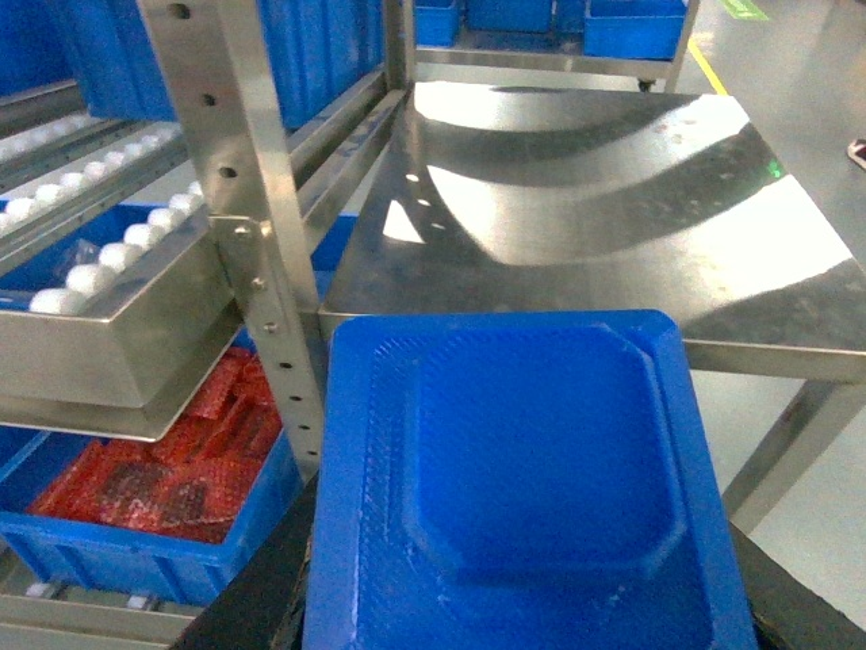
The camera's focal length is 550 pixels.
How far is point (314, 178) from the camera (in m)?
0.576
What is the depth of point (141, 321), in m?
0.329
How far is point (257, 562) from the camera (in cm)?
6.8
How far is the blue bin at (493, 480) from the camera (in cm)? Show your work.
Real size ≈ 4.5 cm
Edge pixels: (321, 480), (715, 480)
Size in the image = 715 − 321 = 394 px
Distance = focal length × real size ÷ size in the image = 550 × 4.5 ÷ 394 = 6.3 cm
